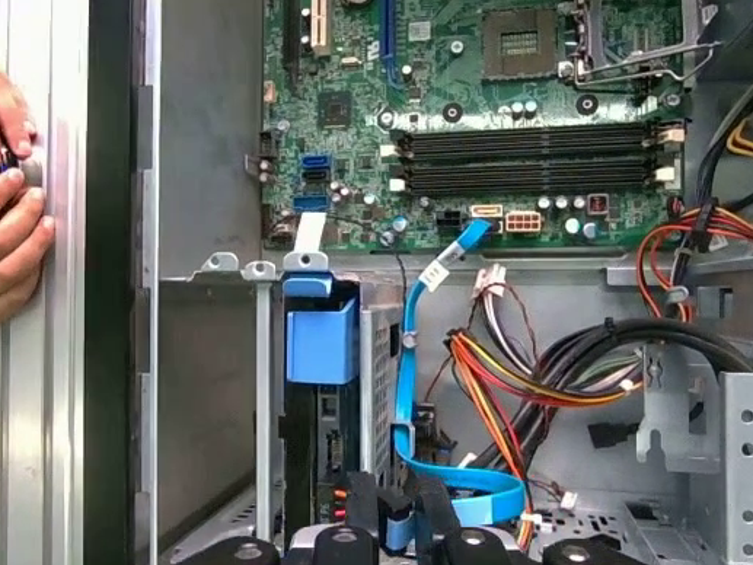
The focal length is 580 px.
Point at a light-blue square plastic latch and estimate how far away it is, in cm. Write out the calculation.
Position in the image: (322, 351)
Edge pixels: (321, 312), (321, 383)
Size in the image = 383 - 312 = 71 px
Real size: about 2.6 cm
Depth = focal length * real size / size in the image = 580 * 2.6 / 71 = 21.2 cm
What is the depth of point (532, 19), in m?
0.328
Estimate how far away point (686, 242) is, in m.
0.296
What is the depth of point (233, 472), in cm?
32.2
